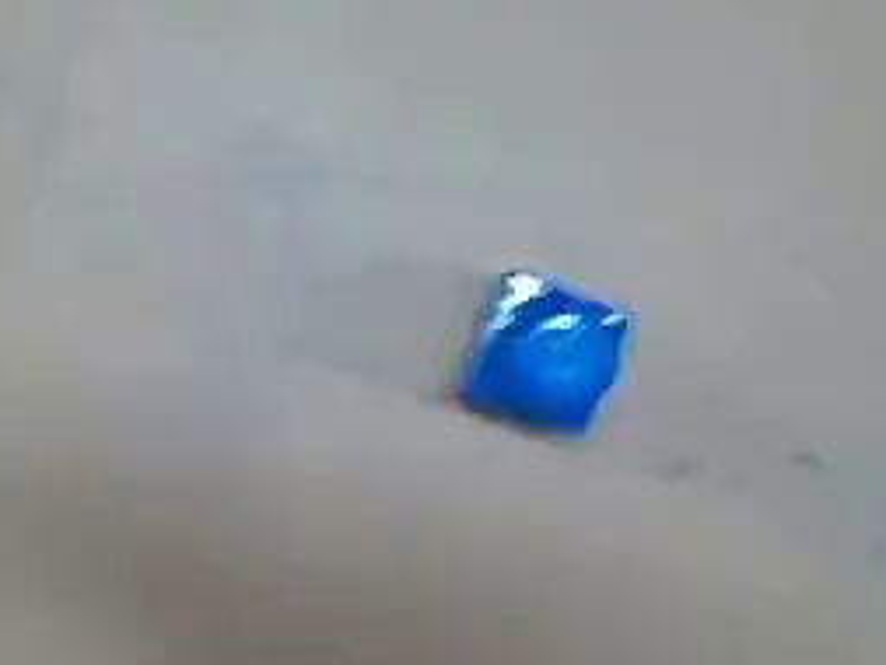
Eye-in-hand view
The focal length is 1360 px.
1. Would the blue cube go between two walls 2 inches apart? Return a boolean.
True
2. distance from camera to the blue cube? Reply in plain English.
Looks like 12.0 inches.
